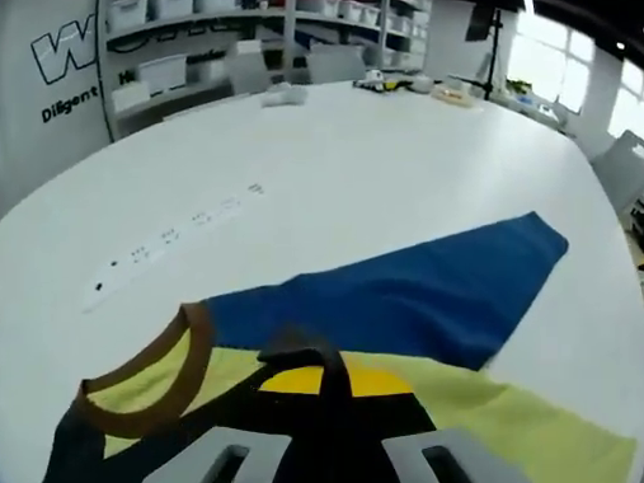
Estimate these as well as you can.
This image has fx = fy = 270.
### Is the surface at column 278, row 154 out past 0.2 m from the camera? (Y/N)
Y

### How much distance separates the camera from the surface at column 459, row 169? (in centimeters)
41.8 cm

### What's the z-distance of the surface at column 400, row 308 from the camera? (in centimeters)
20.4 cm

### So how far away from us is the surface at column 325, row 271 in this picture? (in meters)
0.234 m

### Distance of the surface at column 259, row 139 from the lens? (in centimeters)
49.0 cm

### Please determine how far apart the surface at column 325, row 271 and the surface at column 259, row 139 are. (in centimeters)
36.2 cm

